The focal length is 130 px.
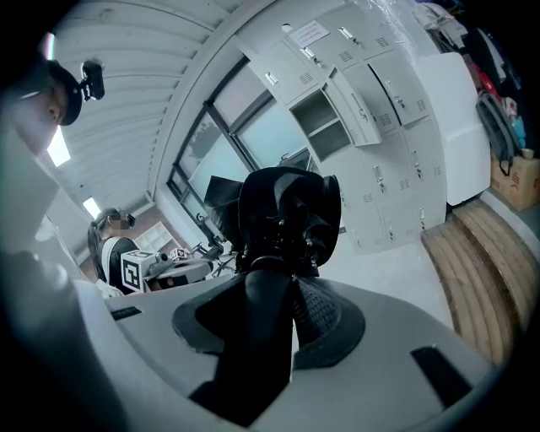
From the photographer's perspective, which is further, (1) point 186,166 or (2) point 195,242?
(2) point 195,242

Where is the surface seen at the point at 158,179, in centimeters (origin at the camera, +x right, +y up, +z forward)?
(-285.2, 88.5, 254.4)

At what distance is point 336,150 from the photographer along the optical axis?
37.09 inches

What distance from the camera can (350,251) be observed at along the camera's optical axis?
1194 mm

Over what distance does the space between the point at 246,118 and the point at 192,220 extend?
2931 mm

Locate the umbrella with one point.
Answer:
(288, 215)

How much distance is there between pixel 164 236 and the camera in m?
3.170

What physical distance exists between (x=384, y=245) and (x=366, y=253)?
0.618ft

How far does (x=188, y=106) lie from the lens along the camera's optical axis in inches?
53.63

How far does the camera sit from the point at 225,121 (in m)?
1.601

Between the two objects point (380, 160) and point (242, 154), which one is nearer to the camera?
point (380, 160)

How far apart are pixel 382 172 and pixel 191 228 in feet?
12.664

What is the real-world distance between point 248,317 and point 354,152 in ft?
3.116

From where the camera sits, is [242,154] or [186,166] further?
[186,166]

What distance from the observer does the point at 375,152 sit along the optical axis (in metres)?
0.622

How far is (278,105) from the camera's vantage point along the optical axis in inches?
49.57

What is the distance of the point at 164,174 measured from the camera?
2551 mm

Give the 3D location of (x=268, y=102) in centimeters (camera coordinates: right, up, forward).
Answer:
(-2.5, 137.8, 127.2)
